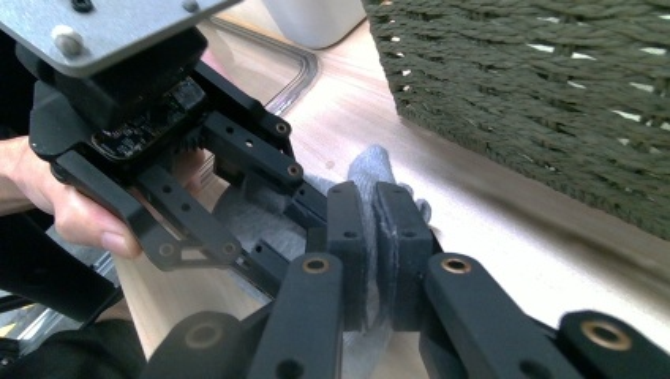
The distance between the camera and the spot at (180, 128) comes out to 5.9 inches.
A straight line from the spot at (585, 193) to the spot at (359, 210) would be 4.2 inches long.
The spot at (447, 329) and the spot at (114, 122) sit about 5.1 inches from each other.
Going straight from the spot at (180, 128) to the spot at (90, 138) covers 1.3 inches.
The spot at (307, 171) is at a depth of 8.5 inches.
